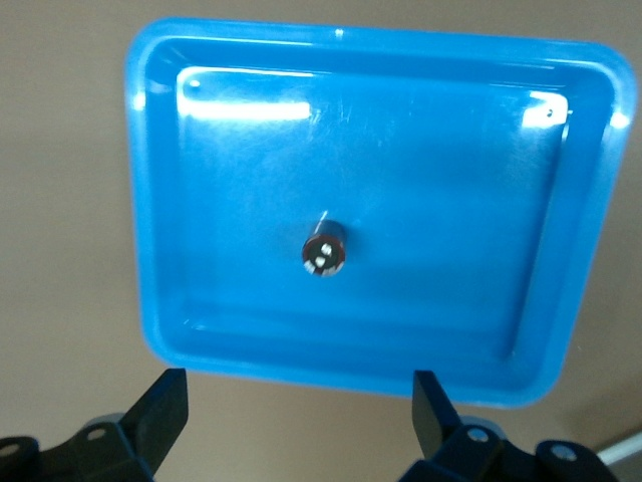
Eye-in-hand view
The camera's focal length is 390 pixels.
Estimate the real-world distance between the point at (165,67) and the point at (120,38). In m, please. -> approx 0.049 meters
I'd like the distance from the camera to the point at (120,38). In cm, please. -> It's 28.5 centimeters away.
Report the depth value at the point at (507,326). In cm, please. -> Its depth is about 32.3 centimeters.
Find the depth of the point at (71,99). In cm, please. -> Close to 29.9 centimeters.
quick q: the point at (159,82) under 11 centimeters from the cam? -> No.
